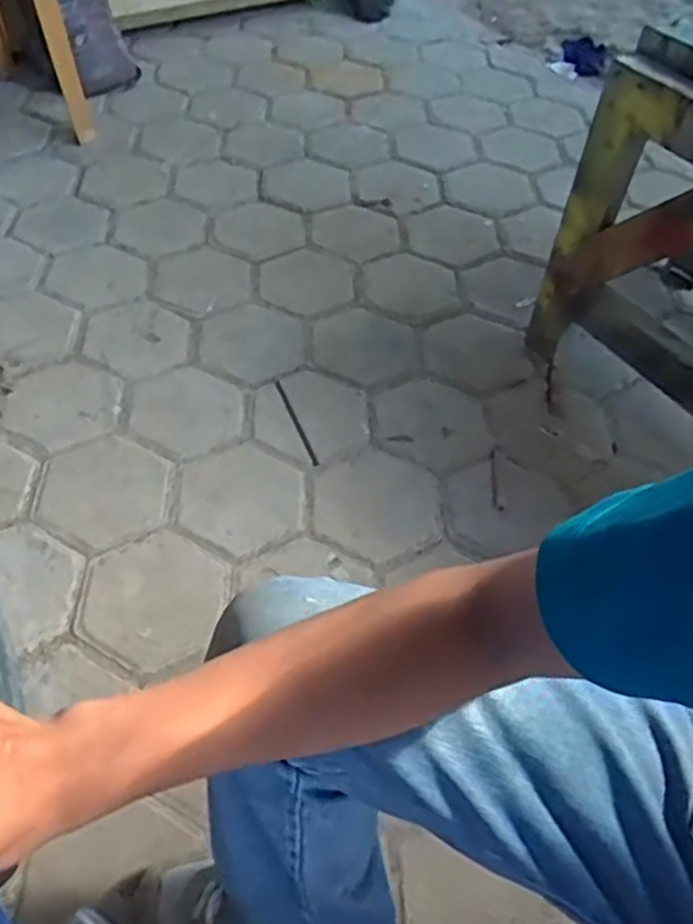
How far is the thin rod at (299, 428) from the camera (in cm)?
128.0
